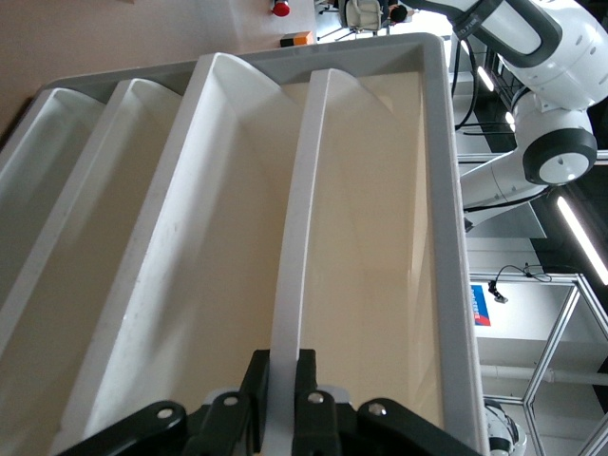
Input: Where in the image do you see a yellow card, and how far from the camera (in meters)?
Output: Not visible.
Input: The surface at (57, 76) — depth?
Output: 0.292 meters.
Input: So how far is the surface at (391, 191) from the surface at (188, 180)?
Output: 0.164 meters.
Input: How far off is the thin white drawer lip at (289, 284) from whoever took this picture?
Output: 0.159 meters.
